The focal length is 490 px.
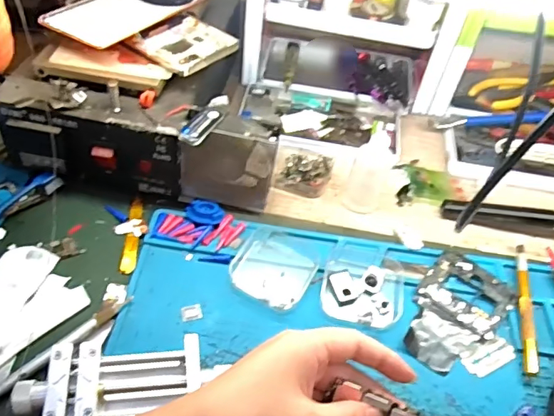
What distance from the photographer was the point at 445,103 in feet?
1.885

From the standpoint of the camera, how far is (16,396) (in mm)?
293

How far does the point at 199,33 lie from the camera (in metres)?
0.456

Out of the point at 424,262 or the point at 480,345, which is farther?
the point at 424,262

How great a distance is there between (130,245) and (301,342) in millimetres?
202

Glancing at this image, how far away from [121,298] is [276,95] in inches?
12.33

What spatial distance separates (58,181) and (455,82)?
42.7 cm

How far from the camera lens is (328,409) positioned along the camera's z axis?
26.6 centimetres

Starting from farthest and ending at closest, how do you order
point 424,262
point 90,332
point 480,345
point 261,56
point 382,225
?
point 261,56, point 382,225, point 424,262, point 480,345, point 90,332

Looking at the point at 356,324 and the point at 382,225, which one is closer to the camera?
the point at 356,324

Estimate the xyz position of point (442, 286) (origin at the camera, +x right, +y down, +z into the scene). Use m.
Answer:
(0.136, 0.066, 0.419)

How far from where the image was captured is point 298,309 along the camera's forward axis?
1.281 ft

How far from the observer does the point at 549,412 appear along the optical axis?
13.42 inches

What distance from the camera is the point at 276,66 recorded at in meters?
0.651

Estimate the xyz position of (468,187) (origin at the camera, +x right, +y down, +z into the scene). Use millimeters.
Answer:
(193, -20, 519)

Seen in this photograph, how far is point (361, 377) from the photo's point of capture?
31.0 centimetres

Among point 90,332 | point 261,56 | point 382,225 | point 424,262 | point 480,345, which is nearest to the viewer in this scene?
point 90,332

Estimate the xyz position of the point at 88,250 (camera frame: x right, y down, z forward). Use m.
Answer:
(-0.163, 0.036, 0.411)

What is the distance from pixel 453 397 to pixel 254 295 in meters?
0.164

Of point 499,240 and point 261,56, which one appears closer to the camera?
point 499,240

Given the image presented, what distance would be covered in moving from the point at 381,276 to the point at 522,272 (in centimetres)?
12.3

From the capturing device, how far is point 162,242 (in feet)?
1.370

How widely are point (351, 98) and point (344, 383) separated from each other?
375mm
